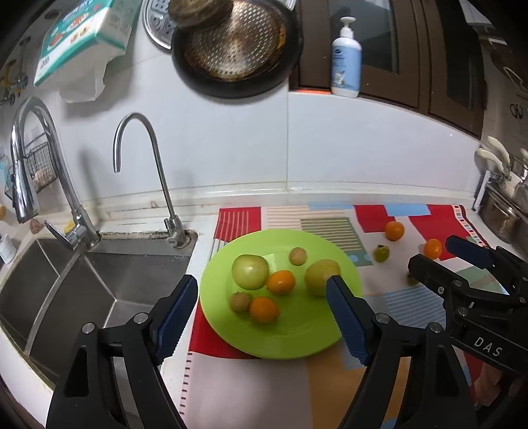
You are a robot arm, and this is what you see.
If the image were rotated 180 degrees in its own plane, which side of the green fruit @ [250, 270] would the white bottle @ [349, 85] be on, left or right? Answer: Left
Would the white bottle @ [349, 85] sit on the left once the photo is rotated through 180 degrees? Answer: Yes
